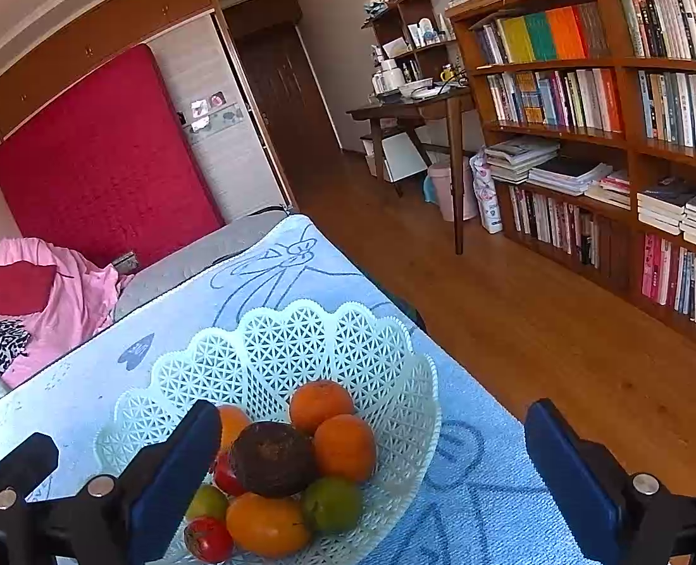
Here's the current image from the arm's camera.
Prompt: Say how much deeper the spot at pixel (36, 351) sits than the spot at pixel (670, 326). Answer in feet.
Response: I'd say 0.5 feet.

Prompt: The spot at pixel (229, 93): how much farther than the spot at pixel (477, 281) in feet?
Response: By about 4.7 feet.

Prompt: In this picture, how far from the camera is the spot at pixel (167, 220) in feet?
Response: That's 9.4 feet.

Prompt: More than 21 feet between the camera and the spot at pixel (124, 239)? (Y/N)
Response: N.

